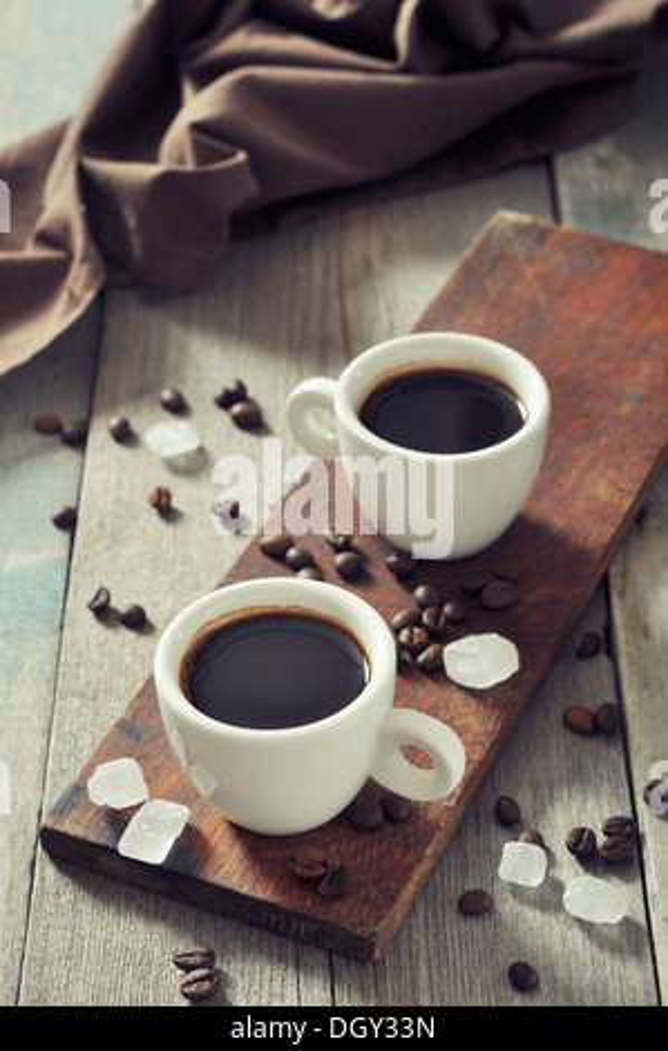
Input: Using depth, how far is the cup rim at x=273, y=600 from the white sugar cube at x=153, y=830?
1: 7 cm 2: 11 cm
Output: 1
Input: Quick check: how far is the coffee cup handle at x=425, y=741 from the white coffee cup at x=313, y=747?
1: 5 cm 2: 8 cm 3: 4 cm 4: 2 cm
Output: 3
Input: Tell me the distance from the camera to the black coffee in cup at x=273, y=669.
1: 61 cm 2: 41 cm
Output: 1
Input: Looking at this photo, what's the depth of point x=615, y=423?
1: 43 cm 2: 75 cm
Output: 2
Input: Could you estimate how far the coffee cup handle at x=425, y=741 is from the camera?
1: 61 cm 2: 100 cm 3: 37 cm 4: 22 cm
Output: 1
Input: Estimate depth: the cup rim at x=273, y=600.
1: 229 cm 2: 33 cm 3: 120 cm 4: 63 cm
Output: 4
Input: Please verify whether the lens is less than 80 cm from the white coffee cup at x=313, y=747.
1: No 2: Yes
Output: 2
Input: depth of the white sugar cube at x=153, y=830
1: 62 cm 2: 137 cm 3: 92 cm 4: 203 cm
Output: 1
